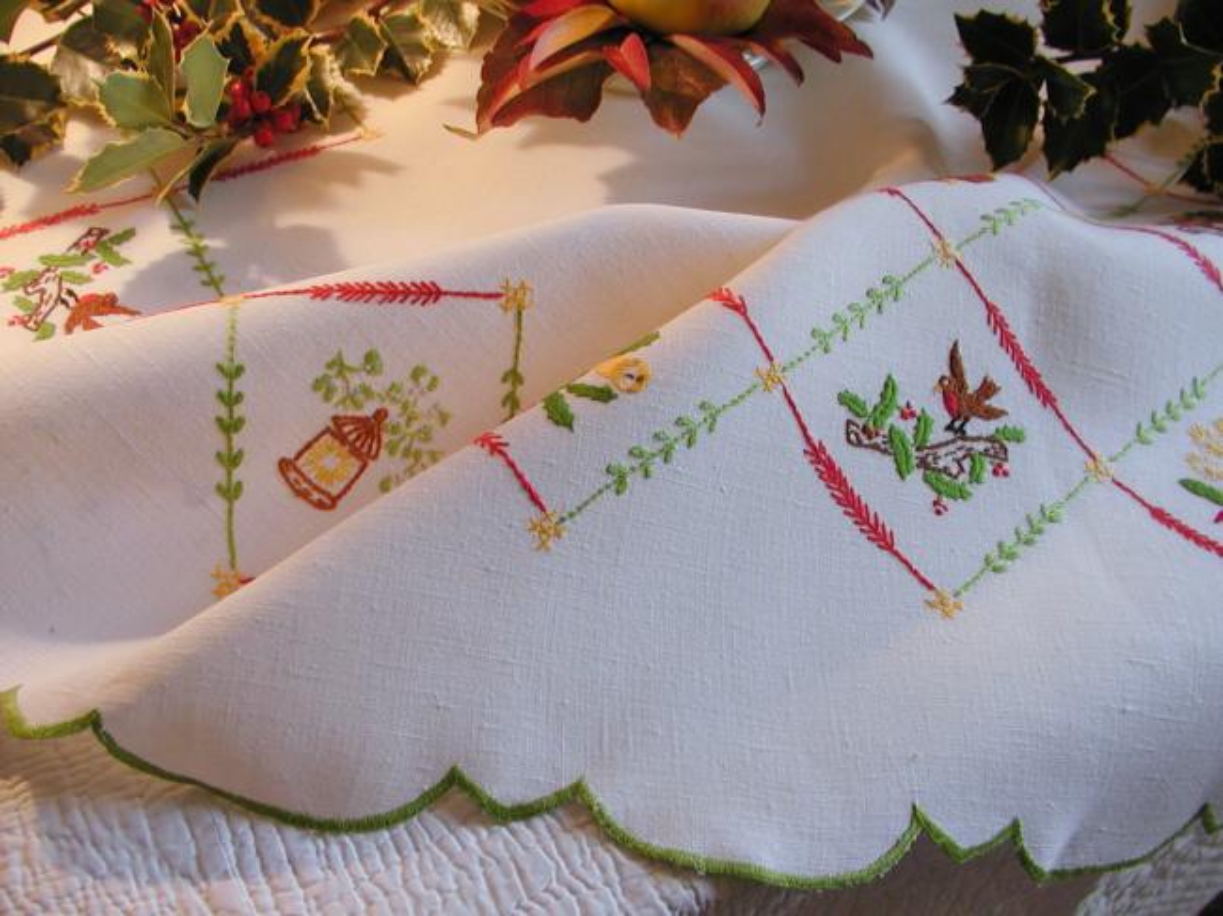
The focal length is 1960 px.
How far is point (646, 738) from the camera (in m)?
0.65
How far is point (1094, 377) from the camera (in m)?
0.76
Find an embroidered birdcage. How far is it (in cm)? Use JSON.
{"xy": [333, 459], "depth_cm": 72.7}
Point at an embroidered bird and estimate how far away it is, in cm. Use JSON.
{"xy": [966, 395], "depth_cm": 74.5}
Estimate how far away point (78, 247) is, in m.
0.83
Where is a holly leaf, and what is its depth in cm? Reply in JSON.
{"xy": [127, 158], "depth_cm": 83.0}
